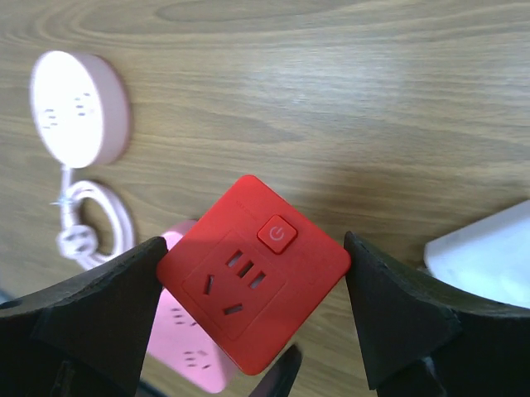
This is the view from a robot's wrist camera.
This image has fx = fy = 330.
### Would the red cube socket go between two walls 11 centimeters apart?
Yep

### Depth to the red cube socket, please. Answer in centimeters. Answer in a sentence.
In this image, the depth of the red cube socket is roughly 12.7 centimeters.

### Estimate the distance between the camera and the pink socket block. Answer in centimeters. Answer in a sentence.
From the viewpoint of this photo, the pink socket block is 28.0 centimeters away.

